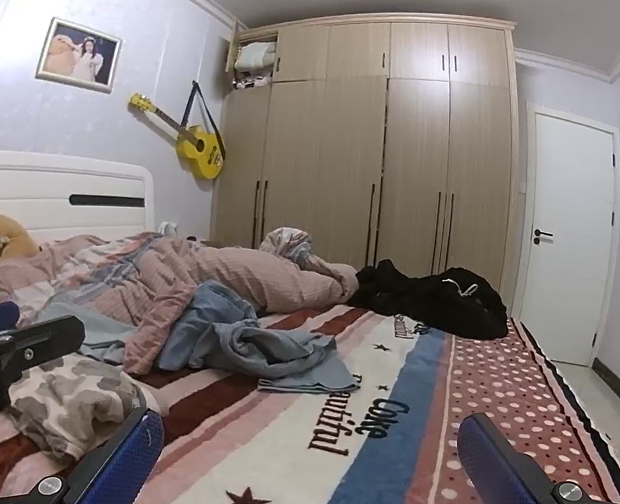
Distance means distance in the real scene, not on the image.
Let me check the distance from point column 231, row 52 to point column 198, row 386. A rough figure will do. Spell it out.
eight feet
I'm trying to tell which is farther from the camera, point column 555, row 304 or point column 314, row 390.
point column 555, row 304
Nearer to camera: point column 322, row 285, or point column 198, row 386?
point column 198, row 386
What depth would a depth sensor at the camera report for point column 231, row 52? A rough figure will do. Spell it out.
eight feet
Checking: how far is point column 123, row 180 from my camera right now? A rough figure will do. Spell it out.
six feet
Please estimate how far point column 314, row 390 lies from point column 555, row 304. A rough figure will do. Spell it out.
nine feet
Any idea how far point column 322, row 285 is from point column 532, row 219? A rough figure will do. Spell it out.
seven feet
